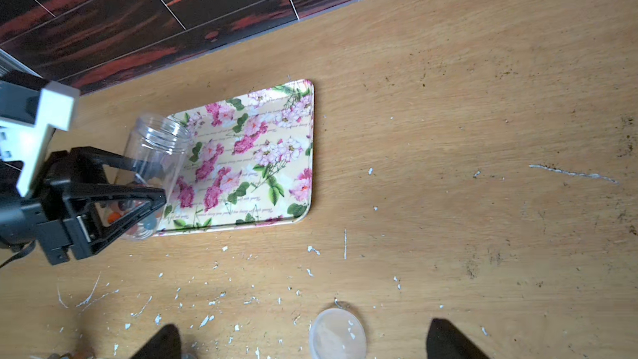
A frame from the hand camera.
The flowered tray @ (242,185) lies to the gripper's left.
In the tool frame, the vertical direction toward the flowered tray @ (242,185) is down.
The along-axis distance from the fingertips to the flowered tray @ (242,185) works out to 11 in.
